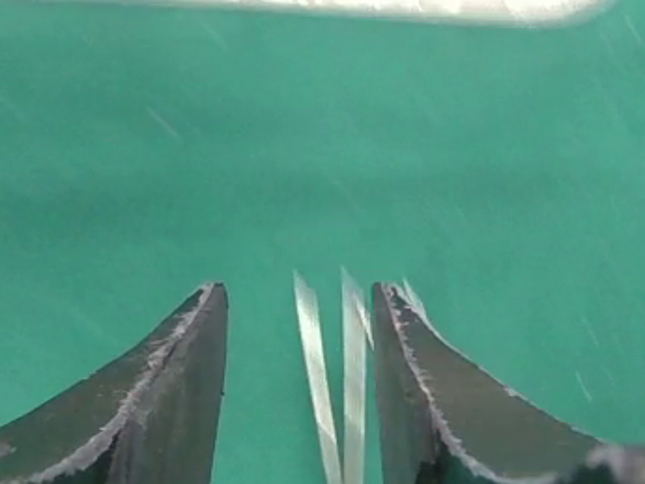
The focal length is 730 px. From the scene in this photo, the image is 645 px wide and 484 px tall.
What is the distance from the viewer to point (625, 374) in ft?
0.877

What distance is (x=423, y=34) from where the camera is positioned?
0.740ft

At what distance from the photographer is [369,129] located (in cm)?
23.1

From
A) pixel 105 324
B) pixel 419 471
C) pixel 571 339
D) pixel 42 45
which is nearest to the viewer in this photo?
pixel 419 471

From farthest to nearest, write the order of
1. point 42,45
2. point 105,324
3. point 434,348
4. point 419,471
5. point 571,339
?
point 571,339 → point 105,324 → point 42,45 → point 434,348 → point 419,471

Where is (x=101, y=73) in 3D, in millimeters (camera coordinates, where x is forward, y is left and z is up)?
(217, 66, 51)

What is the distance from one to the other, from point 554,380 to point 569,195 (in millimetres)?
68

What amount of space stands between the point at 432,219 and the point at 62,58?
4.97 inches

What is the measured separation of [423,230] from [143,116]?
97 millimetres

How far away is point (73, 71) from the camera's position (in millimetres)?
215

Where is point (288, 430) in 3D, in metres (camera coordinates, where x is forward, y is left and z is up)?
(0.255, 0.011, -0.064)

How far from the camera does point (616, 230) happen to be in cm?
25.1

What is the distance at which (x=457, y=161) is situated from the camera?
23.8 centimetres

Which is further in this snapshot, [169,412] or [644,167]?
[644,167]

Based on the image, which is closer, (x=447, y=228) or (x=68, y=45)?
(x=68, y=45)

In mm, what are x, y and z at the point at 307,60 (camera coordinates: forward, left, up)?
(223, 5, 56)

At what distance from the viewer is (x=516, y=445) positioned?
2.89 inches

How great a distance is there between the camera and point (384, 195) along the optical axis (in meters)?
0.237

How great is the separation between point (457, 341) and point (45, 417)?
0.185 m

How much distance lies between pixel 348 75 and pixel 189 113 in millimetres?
51

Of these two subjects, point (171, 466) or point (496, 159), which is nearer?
point (171, 466)

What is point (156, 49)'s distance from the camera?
217 millimetres

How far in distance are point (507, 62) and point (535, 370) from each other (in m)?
0.109
